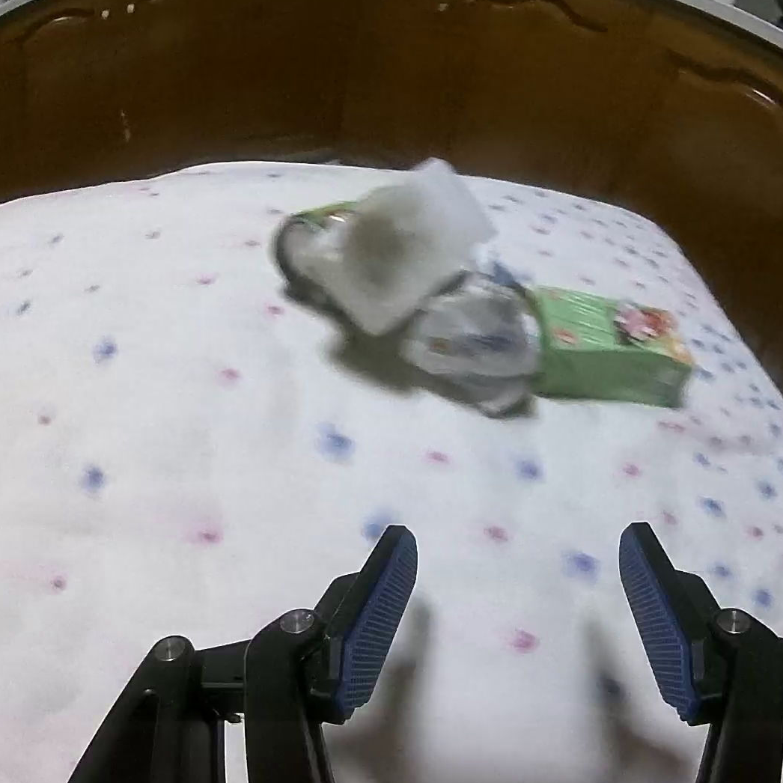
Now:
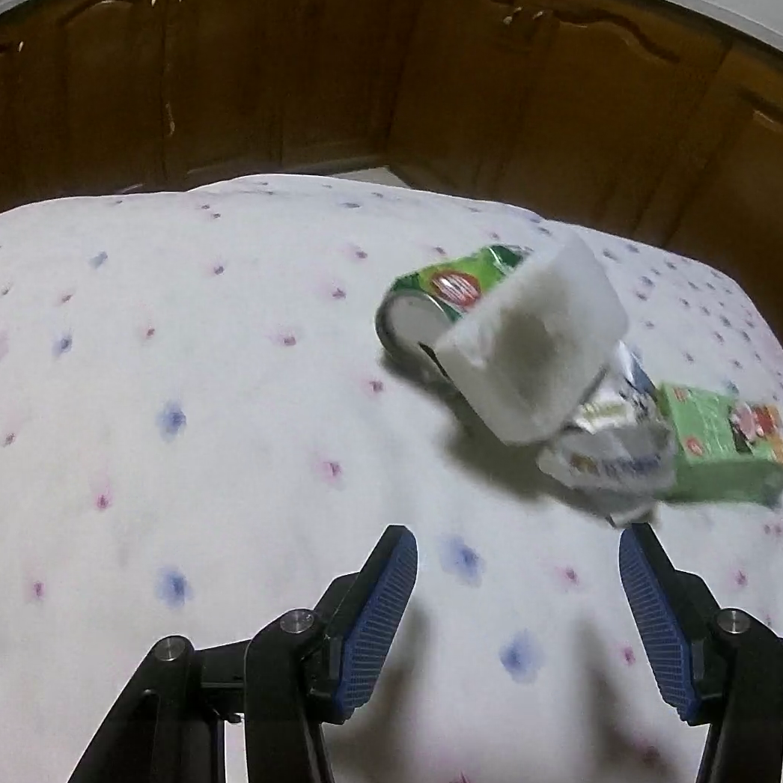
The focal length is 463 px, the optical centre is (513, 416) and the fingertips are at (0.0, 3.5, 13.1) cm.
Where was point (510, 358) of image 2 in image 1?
[362, 253]
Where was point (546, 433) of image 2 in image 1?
[399, 316]
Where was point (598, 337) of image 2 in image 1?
[453, 238]
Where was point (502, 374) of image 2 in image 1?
[355, 266]
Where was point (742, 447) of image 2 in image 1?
[624, 342]
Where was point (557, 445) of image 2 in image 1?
[415, 332]
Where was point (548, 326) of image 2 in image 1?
[399, 227]
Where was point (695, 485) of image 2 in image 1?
[576, 380]
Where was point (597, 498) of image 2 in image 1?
[466, 387]
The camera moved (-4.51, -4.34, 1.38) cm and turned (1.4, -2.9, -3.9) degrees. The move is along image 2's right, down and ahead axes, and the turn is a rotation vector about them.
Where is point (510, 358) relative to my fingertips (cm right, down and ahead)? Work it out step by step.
Match in image 1: (362, 253)
Lens distortion: too large to triangulate
Depth by eye ≈ 15.6 cm
Right of the camera = (x - centre x) × depth / focal length = (510 - 513) × 15.6 / 463 = -0.1 cm
Down from the camera = (y - centre y) × depth / focal length = (358 - 416) × 15.6 / 463 = -2.0 cm
From the fingertips = (right, down, depth) - fingertips = (-0.1, -2.0, 15.6) - (0.0, 3.5, 13.1) = (-0.1, -5.5, 2.5) cm
Between the fingers? no
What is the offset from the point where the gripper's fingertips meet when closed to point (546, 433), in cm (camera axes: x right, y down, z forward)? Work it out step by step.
Match in image 1: (399, 316)
Lens distortion: small
With the camera's turn undone = (399, 316) rotated by (-1.4, 2.9, 3.9) degrees = (431, 322)
Parallax in x = 431 - 546 = -115 px
Pixels from centre = 431 - 513 = -82 px
Depth = (focal length × move right - pixels from centre × move ahead) / parallax = (463 × (-4.51) - (-82) × 1.38) / (-115) = (-2088.13 - (-113.16)) / (-115) = -1974.97 / (-115) = 17.2 cm
Right of the camera = (x - centre x) × depth / focal length = (546 - 513) × 17.2 / 463 = 1.2 cm
Down from the camera = (y - centre y) × depth / focal length = (433 - 416) × 17.2 / 463 = 0.6 cm
From the fingertips = (right, down, depth) - fingertips = (1.2, 0.6, 17.2) - (0.0, 3.5, 13.1) = (1.2, -2.9, 4.1) cm
Between the fingers? no
